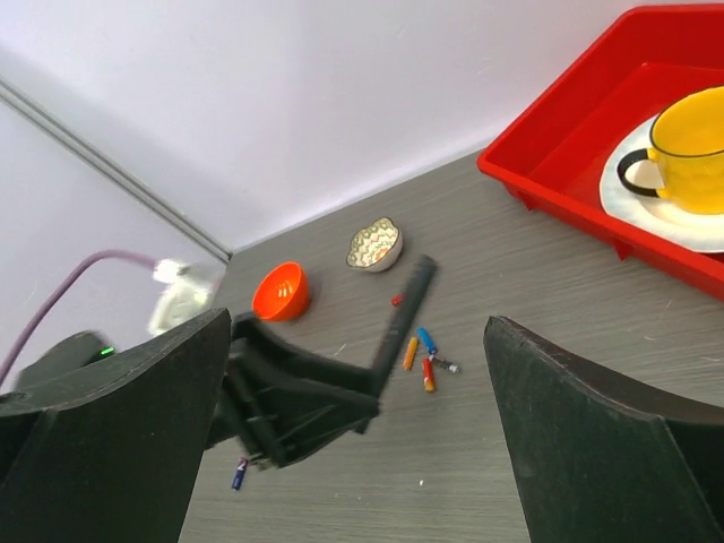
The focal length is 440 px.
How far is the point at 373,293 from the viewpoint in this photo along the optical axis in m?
0.68

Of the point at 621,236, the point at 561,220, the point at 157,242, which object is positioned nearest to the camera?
the point at 621,236

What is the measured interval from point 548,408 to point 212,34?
757 mm

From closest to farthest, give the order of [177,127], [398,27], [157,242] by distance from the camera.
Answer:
[398,27]
[177,127]
[157,242]

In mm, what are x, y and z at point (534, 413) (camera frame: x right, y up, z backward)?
(42, -35, -108)

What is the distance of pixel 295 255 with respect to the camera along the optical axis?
88.8 centimetres

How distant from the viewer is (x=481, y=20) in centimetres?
60.5

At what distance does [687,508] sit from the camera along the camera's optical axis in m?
0.06

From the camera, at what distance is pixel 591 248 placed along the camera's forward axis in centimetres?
49.6

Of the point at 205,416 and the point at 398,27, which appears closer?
the point at 205,416

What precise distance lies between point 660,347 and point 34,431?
0.46 meters

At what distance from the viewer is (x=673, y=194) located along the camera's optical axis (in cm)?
42.2

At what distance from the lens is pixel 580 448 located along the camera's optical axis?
0.279ft

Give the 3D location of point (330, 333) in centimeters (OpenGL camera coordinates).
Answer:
(-5.1, -9.6, -68.6)

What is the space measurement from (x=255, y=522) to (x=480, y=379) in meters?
0.34

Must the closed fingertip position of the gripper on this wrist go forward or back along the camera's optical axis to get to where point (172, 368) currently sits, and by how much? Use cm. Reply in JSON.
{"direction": "back", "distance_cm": 4.2}

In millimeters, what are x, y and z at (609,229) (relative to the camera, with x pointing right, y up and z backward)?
(227, 39, -408)

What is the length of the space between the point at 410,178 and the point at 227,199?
1.393 feet

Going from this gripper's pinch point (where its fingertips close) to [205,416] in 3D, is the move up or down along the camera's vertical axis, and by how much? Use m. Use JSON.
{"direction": "down", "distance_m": 0.025}

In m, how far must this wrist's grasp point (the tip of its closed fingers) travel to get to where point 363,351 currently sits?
0.48

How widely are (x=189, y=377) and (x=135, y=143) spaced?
36.42 inches

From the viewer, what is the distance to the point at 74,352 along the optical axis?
29.2 centimetres

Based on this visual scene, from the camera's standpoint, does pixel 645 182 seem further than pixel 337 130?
No

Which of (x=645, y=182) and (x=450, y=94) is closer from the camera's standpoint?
(x=645, y=182)

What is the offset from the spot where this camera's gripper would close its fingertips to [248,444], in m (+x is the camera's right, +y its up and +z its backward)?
(-0.079, -0.105, -0.164)

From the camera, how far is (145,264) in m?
0.96

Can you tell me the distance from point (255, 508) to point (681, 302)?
549mm
